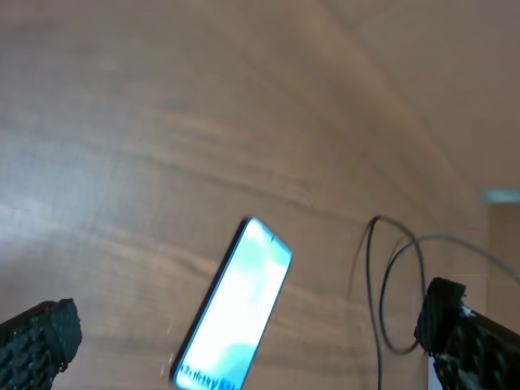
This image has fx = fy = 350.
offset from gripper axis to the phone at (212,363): Left 0.020 m, down 0.184 m.
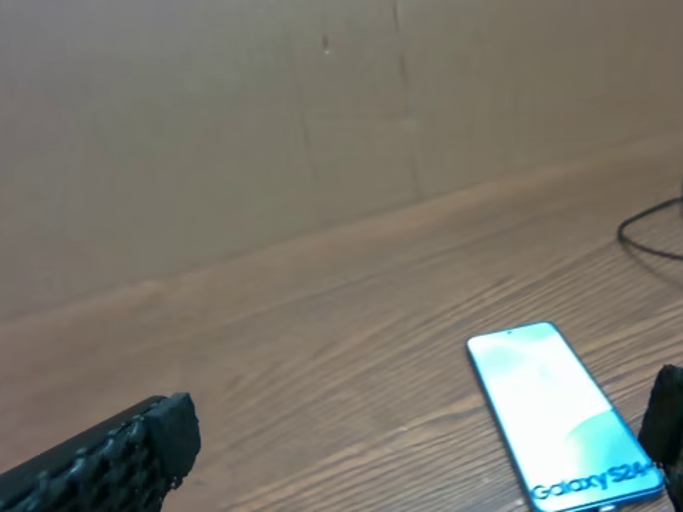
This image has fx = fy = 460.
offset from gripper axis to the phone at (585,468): Right 0.104 m, down 0.152 m.
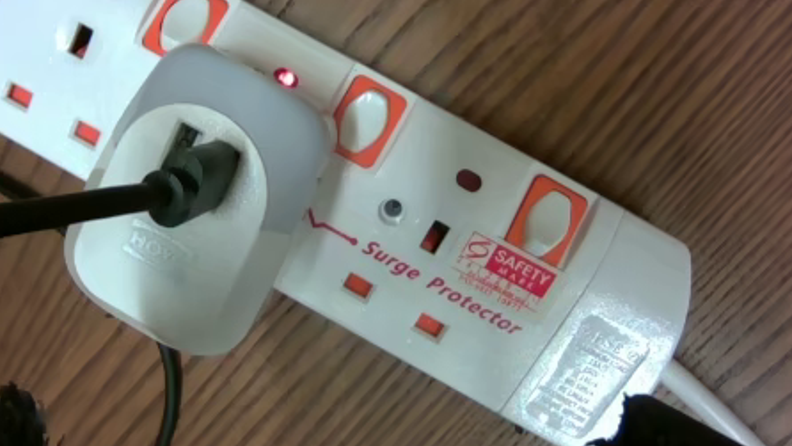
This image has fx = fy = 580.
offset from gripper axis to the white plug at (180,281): Left 0.036 m, up 0.004 m.
